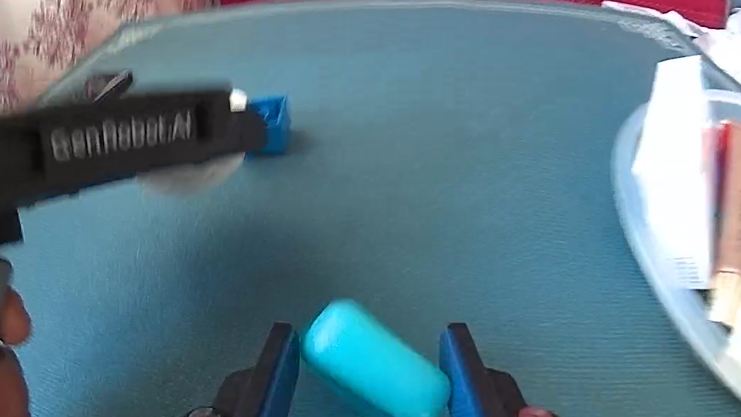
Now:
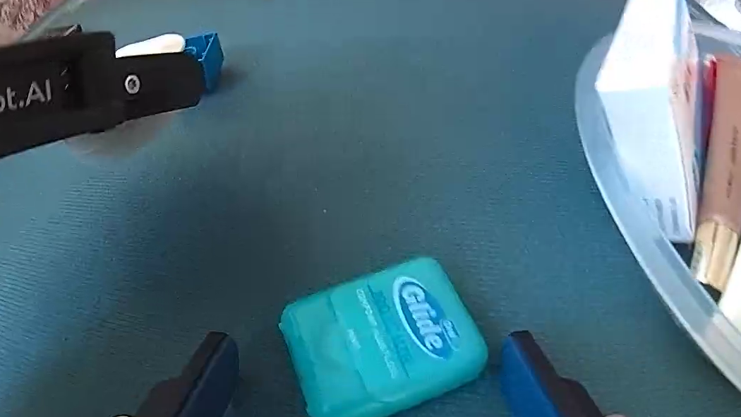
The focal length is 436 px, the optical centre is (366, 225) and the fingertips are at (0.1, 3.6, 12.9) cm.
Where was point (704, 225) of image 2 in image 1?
[718, 275]
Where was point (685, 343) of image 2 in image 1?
[705, 372]
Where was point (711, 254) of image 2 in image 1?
[723, 298]
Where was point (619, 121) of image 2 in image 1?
[653, 192]
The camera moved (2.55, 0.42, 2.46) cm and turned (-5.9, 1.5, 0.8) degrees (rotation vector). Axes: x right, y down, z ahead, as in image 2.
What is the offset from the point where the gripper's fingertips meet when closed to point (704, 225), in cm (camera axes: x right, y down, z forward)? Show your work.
In image 1: (718, 275)
Lens distortion: too large to triangulate
Estimated depth ≈ 11.7 cm
Right of the camera ≈ 11.7 cm
Down from the camera ≈ 0.0 cm
From the fingertips = (right, down, depth) − fingertips = (11.7, 0.0, 11.7) − (0.1, 3.6, 12.9) = (11.6, -3.6, -1.2) cm
Between the fingers? no
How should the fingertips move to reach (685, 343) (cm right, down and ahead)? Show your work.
In image 1: (705, 372)
Lens distortion: too large to triangulate
Estimated depth ≈ 11.2 cm
Right of the camera ≈ 10.6 cm
Down from the camera ≈ 3.9 cm
From the fingertips = (right, down, depth) − fingertips = (10.6, 3.9, 11.2) − (0.1, 3.6, 12.9) = (10.5, 0.3, -1.7) cm
Between the fingers? no
